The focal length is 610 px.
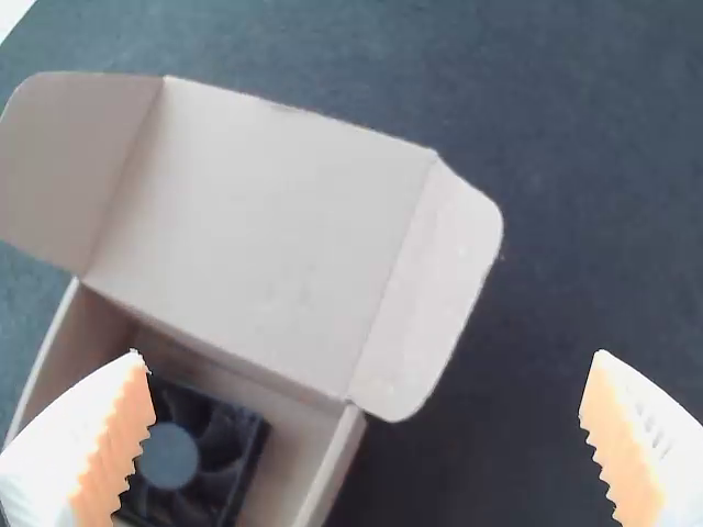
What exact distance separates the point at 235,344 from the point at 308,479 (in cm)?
11.3

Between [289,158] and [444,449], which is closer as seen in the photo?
[289,158]

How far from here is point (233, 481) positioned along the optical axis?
328mm

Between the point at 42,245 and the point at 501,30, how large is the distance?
0.408m

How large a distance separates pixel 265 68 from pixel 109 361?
0.877ft

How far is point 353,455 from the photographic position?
34.4 centimetres

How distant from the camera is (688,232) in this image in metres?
0.405

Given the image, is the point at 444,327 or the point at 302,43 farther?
the point at 302,43

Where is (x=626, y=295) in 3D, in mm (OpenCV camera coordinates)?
(188, 14, 390)

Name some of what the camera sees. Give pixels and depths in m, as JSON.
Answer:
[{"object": "cooling fan", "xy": [186, 461], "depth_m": 0.322}, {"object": "raised lid", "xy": [253, 253], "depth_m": 0.296}]

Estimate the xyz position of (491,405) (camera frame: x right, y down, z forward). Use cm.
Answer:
(8.3, 8.2, 36.9)

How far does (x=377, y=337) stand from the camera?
0.900 feet

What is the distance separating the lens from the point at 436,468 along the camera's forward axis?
35.6 cm

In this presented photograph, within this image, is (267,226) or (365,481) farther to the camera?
(365,481)

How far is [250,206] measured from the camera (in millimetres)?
299

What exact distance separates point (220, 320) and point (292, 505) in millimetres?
133

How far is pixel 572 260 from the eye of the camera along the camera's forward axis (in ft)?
1.316

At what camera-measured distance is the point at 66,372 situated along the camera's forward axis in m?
0.322
